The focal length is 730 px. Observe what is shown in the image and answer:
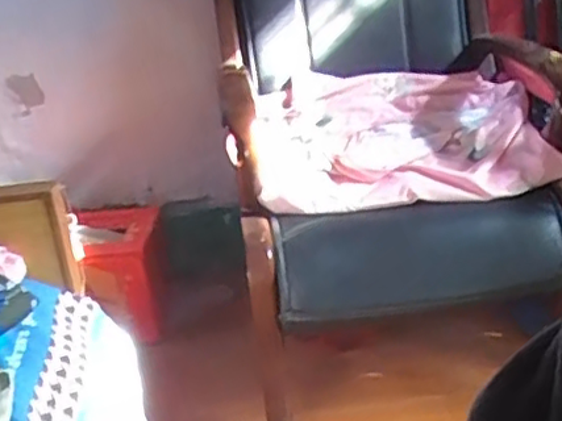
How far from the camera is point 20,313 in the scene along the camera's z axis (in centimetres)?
78.7

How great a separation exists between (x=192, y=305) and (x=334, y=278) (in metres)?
0.67

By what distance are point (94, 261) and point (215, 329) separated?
0.40 metres

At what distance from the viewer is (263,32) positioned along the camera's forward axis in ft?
5.31

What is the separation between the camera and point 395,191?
1.26 metres

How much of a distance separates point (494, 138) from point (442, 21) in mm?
327

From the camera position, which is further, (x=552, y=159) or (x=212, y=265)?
(x=212, y=265)

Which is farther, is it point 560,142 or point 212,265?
point 212,265

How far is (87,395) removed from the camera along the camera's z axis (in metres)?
0.84

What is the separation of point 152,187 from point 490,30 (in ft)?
3.13

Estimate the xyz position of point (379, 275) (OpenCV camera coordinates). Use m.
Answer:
(0.160, 0.106, 1.193)

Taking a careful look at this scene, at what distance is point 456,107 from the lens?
57.95 inches

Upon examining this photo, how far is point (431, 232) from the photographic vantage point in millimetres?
1210

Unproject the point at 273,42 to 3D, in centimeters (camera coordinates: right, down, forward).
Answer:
(-1.7, -36.1, 158.1)

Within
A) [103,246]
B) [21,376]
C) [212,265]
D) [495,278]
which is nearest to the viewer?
[21,376]

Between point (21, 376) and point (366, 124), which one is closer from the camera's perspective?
point (21, 376)

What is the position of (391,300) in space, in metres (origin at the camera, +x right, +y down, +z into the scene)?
(0.180, 0.146, 1.192)

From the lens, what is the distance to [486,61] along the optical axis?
1.55 m

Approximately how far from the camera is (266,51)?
5.183ft

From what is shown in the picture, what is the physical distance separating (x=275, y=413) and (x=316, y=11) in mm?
799

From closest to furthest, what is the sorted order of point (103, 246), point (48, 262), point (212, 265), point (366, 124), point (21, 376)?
point (21, 376) → point (48, 262) → point (366, 124) → point (103, 246) → point (212, 265)

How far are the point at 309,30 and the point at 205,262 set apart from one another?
0.63m

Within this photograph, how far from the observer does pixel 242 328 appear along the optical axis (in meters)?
1.89
